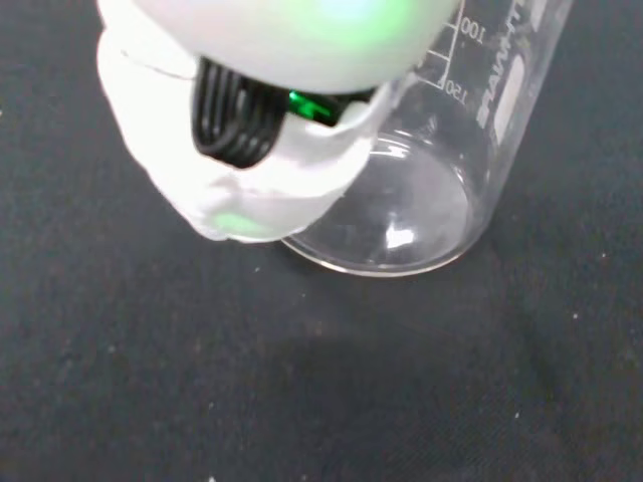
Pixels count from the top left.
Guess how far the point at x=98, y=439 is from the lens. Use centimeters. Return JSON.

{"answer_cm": 11.7}

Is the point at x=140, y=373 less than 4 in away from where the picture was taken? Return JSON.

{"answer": false}

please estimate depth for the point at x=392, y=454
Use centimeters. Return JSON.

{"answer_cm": 11.9}

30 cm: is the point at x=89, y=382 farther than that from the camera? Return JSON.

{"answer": false}

